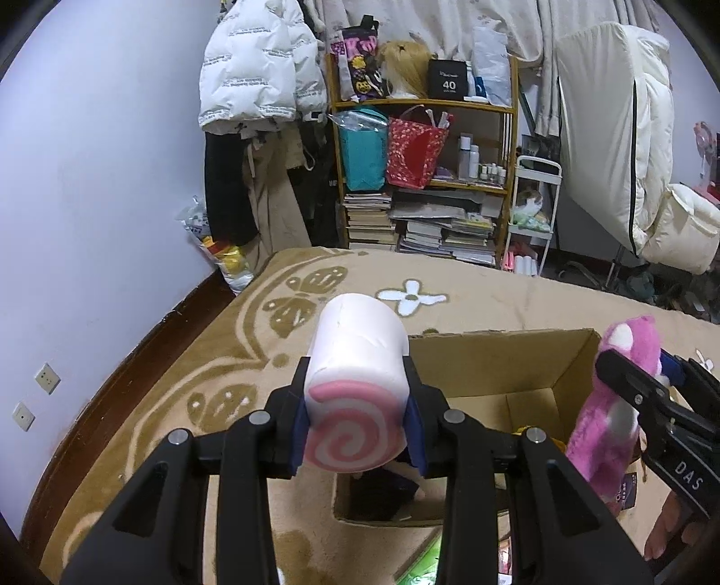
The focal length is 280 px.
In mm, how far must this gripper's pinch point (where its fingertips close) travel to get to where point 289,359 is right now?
252

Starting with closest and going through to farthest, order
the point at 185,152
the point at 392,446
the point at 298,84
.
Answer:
the point at 392,446 → the point at 298,84 → the point at 185,152

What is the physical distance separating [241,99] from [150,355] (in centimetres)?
102.5

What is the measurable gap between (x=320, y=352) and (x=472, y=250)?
1167 millimetres

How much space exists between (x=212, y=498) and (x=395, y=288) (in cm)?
40.8

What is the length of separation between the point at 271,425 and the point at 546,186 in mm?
1343

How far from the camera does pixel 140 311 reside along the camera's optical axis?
87.5 cm

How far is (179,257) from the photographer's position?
3.340ft

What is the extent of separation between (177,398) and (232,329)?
6.05 inches

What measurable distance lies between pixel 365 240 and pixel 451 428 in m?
1.154

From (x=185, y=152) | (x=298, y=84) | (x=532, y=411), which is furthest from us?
(x=185, y=152)

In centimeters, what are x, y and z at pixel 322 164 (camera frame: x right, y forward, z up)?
(-14.5, 111.1, 55.8)

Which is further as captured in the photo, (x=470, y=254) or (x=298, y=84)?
(x=470, y=254)

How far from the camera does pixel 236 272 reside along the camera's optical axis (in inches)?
44.51

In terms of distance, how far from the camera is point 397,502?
194mm

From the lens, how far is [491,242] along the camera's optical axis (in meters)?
1.089

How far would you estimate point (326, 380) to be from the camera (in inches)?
3.39

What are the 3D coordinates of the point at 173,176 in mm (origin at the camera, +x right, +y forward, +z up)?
(-744, 883, 478)

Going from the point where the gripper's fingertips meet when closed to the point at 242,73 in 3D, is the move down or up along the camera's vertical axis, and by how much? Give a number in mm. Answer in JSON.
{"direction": "up", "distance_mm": 669}

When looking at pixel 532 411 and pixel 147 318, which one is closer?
pixel 532 411

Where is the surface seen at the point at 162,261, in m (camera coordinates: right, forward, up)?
(-0.796, 0.939, 0.133)

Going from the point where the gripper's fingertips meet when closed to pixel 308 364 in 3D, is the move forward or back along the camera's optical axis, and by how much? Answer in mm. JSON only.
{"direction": "back", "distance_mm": 33}

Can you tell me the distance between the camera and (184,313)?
1.090 meters

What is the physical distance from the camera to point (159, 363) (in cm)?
95.1

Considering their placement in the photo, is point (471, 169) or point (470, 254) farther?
point (470, 254)

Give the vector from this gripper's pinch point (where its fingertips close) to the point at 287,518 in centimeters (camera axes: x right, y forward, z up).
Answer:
(-6.5, 6.4, -18.0)

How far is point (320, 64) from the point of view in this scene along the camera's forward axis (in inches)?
28.99
